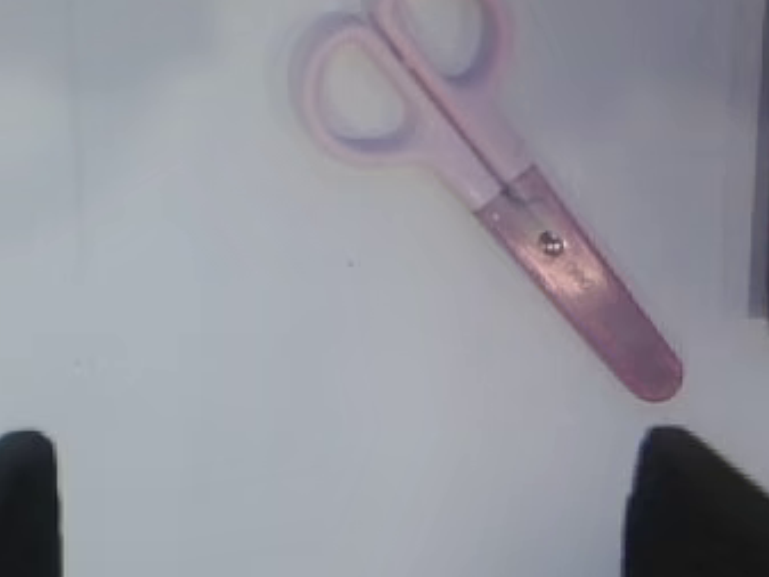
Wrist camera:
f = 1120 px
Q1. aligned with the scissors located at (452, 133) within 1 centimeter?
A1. no

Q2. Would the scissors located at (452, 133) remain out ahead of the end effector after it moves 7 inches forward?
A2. no

